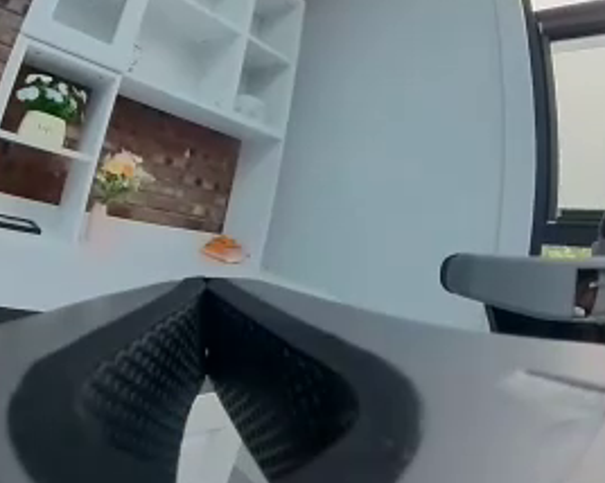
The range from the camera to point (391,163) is 1.40 meters.
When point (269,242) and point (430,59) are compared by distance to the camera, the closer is point (430,59).
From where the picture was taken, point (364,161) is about 1.47 meters away.
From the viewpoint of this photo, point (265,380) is 0.08 meters away.
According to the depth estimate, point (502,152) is 1.17 meters from the camera.
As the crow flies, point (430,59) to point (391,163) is 0.46 meters.
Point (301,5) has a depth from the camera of 1.26 meters.
